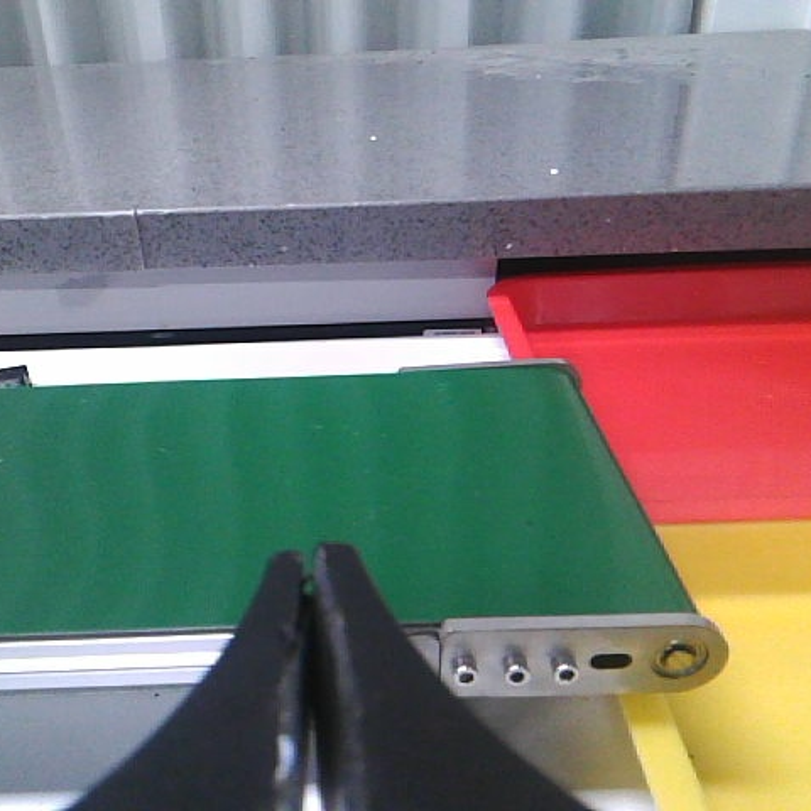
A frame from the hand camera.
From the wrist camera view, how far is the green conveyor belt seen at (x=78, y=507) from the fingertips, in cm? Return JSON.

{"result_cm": 20}

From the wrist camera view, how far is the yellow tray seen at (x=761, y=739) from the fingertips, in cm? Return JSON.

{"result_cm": 23}

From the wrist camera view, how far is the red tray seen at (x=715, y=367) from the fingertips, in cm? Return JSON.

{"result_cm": 44}

